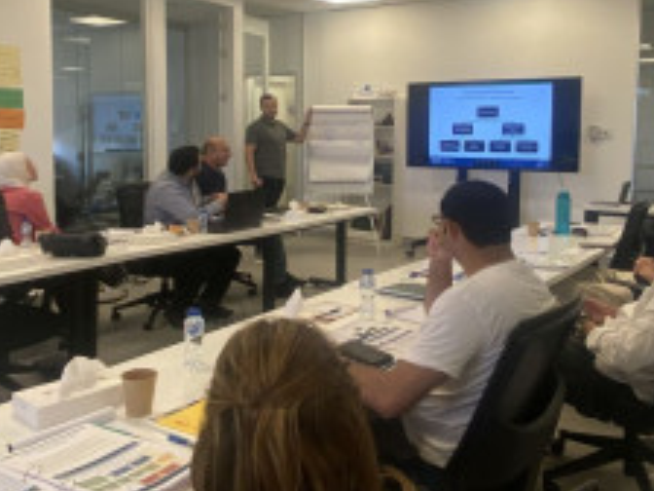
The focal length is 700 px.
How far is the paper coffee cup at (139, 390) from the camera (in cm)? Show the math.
Endpoints: (139, 367), (139, 419)
Physical size: about 12.1 cm
Apparent size = 419 - 367 = 52 px
Depth = focal length * physical size / apparent size = 700 * 12.1 / 52 = 162.9 cm
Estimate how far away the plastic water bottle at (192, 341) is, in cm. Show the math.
Endpoints: (195, 307), (193, 375)
Physical size: about 19.3 cm
Apparent size = sqrt((195 - 193)^2 + (375 - 307)^2) = 68 px
Depth = focal length * physical size / apparent size = 700 * 19.3 / 68 = 198.7 cm
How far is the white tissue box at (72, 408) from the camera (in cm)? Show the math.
Endpoints: (11, 411), (121, 400)
Physical size: about 25.6 cm
Apparent size = sqrt((121 - 11)^2 + (411 - 400)^2) = 111 px
Depth = focal length * physical size / apparent size = 700 * 25.6 / 111 = 161.4 cm
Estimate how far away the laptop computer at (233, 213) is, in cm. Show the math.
Endpoints: (211, 220), (263, 219)
Physical size: about 34.9 cm
Apparent size = sqrt((263 - 211)^2 + (220 - 219)^2) = 52 px
Depth = focal length * physical size / apparent size = 700 * 34.9 / 52 = 469.8 cm
